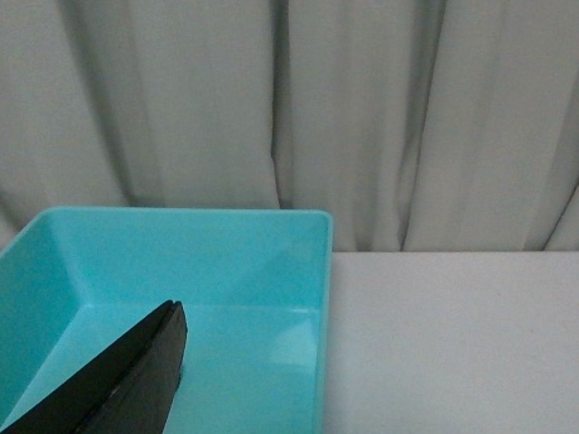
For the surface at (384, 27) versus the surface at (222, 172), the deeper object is the surface at (222, 172).
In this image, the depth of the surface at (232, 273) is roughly 447mm.
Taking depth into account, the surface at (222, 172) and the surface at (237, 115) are 63mm apart.
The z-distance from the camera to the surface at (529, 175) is 451mm.
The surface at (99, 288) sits 473mm from the camera.
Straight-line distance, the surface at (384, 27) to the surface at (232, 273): 240mm.
